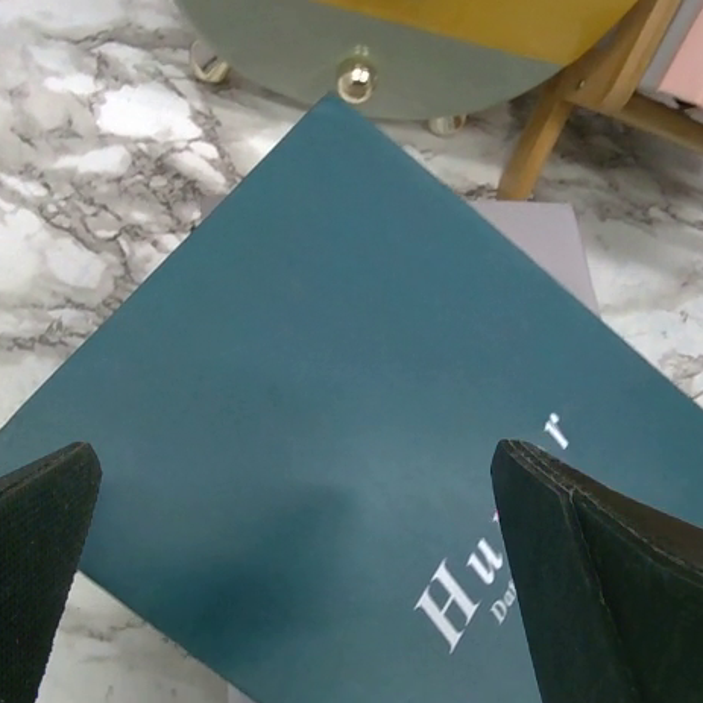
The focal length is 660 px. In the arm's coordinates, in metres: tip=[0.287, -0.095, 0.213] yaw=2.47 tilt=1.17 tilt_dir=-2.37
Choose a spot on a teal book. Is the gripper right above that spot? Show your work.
Teal book: at (295, 394)
Where the gripper would land: (255, 477)
Offset right in the image ≈ 0.011 m
Offset up in the image ≈ 0.026 m
Image right, in the arm's axes = (cos(yaw), sin(yaw)) = (cos(2.47), sin(2.47)) = (-0.783, 0.622)
Image up, in the arm's axes = (-sin(yaw), cos(yaw)) = (-0.622, -0.783)
Move = offset right · image right + offset up · image up = 0.011 · (-0.783, 0.622) + 0.026 · (-0.622, -0.783) = (-0.025, -0.014) m
Target = tip + move = (0.287, -0.095) + (-0.025, -0.014) = (0.262, -0.109) m
Length of the move = √((-0.025)² + (-0.014)²) = 0.029 m
Lined up (within 0.02 m)? 0.029 ≥ 0.02, so no
